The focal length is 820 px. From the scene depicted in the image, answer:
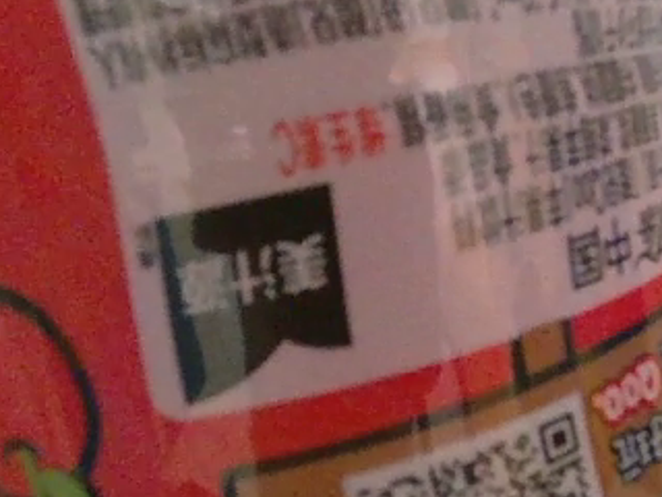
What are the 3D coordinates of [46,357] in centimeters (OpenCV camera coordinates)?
(-1.6, 0.6, 5.0)

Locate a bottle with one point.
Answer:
(396, 216)

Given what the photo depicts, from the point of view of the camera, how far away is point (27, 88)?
0.155ft

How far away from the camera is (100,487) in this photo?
0.051 metres

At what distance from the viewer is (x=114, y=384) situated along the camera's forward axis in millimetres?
49

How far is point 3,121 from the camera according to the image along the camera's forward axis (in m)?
0.048

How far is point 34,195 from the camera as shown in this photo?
0.048 metres

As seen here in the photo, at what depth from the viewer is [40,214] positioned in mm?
48

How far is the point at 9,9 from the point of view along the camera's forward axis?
1.83 inches

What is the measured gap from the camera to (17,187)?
48 mm
